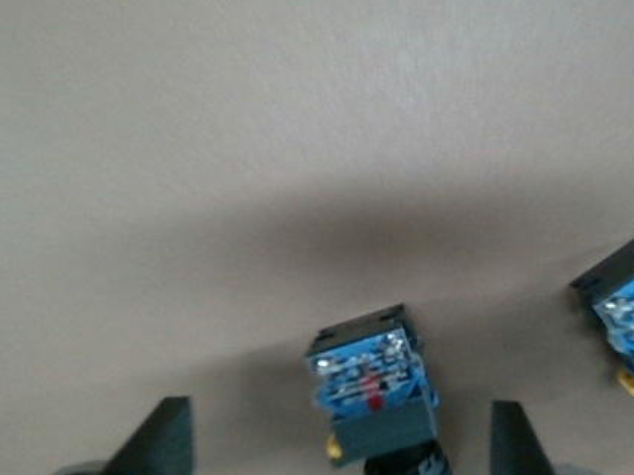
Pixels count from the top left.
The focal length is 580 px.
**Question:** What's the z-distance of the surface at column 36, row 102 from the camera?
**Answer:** around 8.3 inches

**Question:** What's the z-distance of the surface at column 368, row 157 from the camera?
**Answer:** around 7.8 inches

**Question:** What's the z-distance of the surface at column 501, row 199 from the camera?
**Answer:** around 7.7 inches

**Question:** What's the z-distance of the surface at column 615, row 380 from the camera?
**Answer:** around 7.8 inches

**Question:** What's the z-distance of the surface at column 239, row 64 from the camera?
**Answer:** around 7.8 inches

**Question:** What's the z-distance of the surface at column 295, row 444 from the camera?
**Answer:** around 8.7 inches

